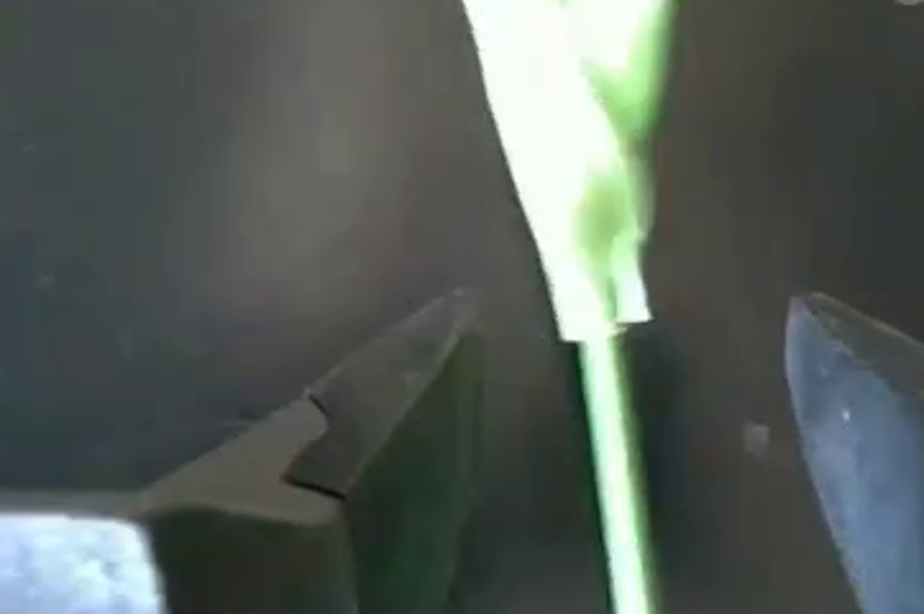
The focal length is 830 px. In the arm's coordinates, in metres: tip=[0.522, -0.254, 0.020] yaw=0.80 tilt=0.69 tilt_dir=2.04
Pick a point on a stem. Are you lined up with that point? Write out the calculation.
Stem: pixel (615, 454)
Where the gripper would land if lowered straight down: (608, 350)
Gap right in the image ≈ 0.001 m
Gap up in the image ≈ -0.016 m
Image right, in the arm's axes = (cos(yaw), sin(yaw)) = (cos(0.80), sin(0.80)) = (0.697, 0.717)
Image up, in the arm's axes = (-sin(yaw), cos(yaw)) = (-0.717, 0.697)
Move = gap right · image right + gap up · image up = 0.001 · (0.697, 0.717) + (-0.016) · (-0.717, 0.697) = (0.012, -0.010) m
New position = tip + move = (0.522, -0.254) + (0.012, -0.010) = (0.534, -0.264) m
Distance to move = √(0.012² + (-0.010)²) = 0.016 m
Lined up (within 0.02 m)? 0.016 < 0.02, so yes
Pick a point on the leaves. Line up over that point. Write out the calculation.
Leaves: pixel (579, 108)
Where the gripper would land if lowered straight down: (608, 350)
Gap right in the image ≈ -0.007 m
Gap up in the image ≈ 0.035 m
Image right, in the arm's axes = (cos(yaw), sin(yaw)) = (cos(0.80), sin(0.80)) = (0.697, 0.717)
Image up, in the arm's axes = (-sin(yaw), cos(yaw)) = (-0.717, 0.697)
Move = gap right · image right + gap up · image up = -0.007 · (0.697, 0.717) + 0.035 · (-0.717, 0.697) = (-0.030, 0.019) m
New position = tip + move = (0.522, -0.254) + (-0.030, 0.019) = (0.492, -0.235) m
Distance to move = √((-0.030)² + 0.019²) = 0.036 m
Lined up to begin with (within 0.02 m)? 0.036 ≥ 0.02, so no
